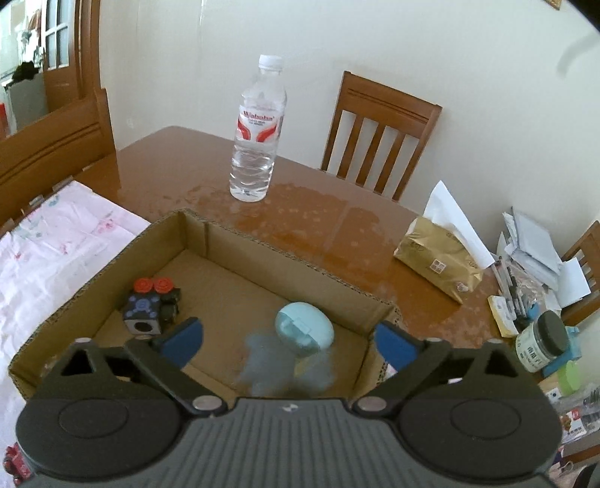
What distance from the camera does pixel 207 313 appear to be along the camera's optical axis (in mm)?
273

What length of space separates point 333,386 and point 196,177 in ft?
1.279

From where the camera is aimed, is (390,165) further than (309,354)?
Yes

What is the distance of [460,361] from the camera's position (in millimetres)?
74

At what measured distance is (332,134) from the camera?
3.280ft

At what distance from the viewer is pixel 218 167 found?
48.4 centimetres

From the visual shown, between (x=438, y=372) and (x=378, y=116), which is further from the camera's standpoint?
(x=378, y=116)

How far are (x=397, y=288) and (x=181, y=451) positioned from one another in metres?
0.360

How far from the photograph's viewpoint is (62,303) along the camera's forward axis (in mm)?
242

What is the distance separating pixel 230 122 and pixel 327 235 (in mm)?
1095

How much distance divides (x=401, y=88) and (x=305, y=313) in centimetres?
99.1

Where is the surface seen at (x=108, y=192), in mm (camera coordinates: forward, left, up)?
(391, 307, 111)

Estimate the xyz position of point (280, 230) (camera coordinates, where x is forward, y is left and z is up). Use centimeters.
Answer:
(39.5, 1.3, 3.9)

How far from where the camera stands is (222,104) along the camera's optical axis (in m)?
1.179

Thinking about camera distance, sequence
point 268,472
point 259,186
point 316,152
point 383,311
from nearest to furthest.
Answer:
point 268,472, point 383,311, point 259,186, point 316,152

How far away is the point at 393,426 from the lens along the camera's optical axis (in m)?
0.048

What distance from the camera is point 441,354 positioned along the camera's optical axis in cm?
7.6

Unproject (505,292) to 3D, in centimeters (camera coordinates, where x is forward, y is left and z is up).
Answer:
(37.5, -37.2, -5.9)

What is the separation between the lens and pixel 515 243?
753 millimetres

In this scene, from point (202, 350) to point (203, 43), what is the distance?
4.483 ft

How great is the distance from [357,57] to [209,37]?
0.695 meters

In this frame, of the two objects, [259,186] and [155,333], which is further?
[259,186]

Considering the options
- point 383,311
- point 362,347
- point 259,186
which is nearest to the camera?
point 383,311
